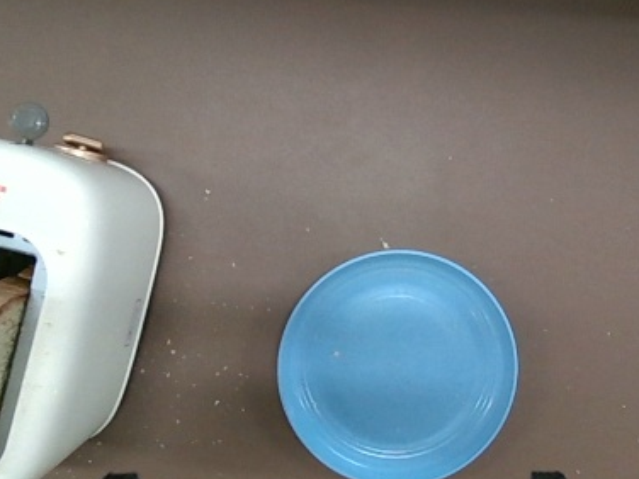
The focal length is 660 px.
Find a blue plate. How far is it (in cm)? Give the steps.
Position in the image: (398, 352)
Edge pixels: (279, 368), (517, 368)
Apparent span = 517 - 279 = 238 px
True span ≈ 19.7 cm
Depth = focal length · true span / apparent span = 660 · 19.7 / 238 = 54.6 cm
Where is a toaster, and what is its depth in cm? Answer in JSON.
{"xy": [62, 211], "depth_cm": 38.6}
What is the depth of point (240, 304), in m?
0.56
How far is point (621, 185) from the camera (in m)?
0.58
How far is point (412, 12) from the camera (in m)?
0.56
